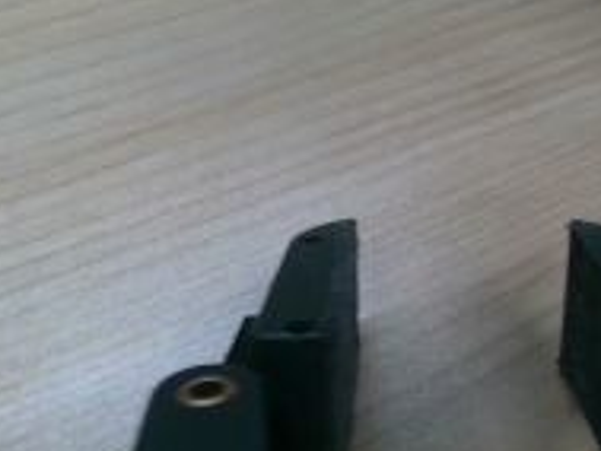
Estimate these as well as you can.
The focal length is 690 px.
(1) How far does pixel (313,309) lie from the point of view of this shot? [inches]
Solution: 3.1 inches
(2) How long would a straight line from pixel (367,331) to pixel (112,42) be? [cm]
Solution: 9.0 centimetres
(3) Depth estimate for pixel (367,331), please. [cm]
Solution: 12.8 centimetres
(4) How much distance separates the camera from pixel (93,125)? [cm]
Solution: 15.4 centimetres
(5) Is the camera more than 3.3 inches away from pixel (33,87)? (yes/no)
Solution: yes
